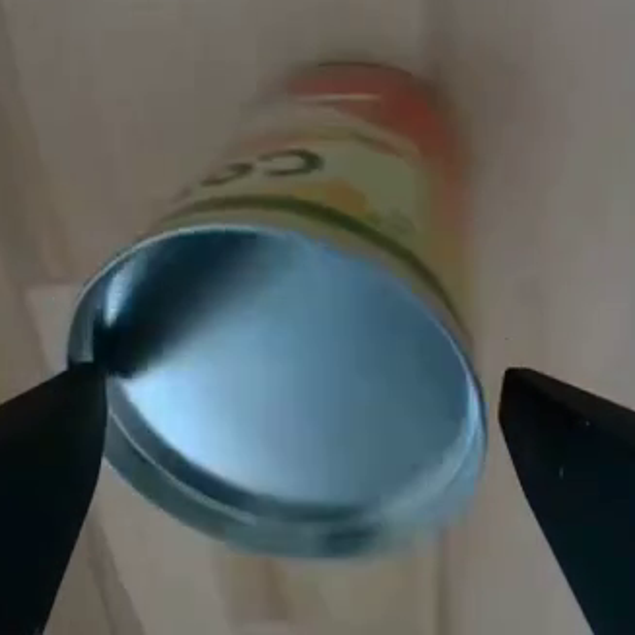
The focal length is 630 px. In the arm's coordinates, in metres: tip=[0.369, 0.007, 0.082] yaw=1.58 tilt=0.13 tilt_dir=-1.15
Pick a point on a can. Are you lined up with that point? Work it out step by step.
Can: pixel (267, 325)
Where the gripper would land: (319, 401)
Error right in the picture: about -0.009 m
Error up in the picture: about 0.017 m
Picture right, in the arm's axes = (cos(yaw), sin(yaw)) = (cos(1.58), sin(1.58)) = (-0.009, 1.000)
Picture up, in the arm's axes = (-sin(yaw), cos(yaw)) = (-1.000, -0.009)
Move = error right * picture right + error up * picture up = -0.009 * (-0.009, 1.000) + 0.017 * (-1.000, -0.009) = (-0.017, -0.009) m
Goal = tip + move = (0.369, 0.007) + (-0.017, -0.009) = (0.352, -0.002) m
Length of the move = sqrt((-0.017)^2 + (-0.009)^2) = 0.019 m
Lined up (within 0.02 m)? 0.019 < 0.02, so yes
